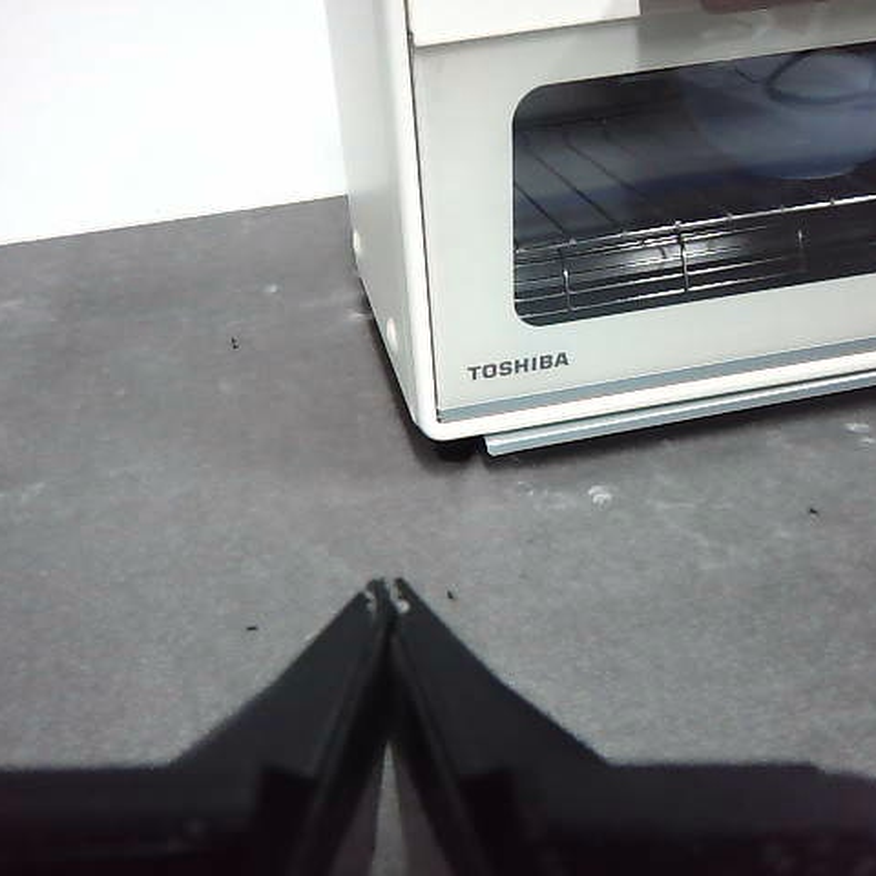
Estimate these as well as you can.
Query: Please report the distance between the fingertips and the blue bowl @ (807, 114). Tell me briefly.
Result: 0.273m away.
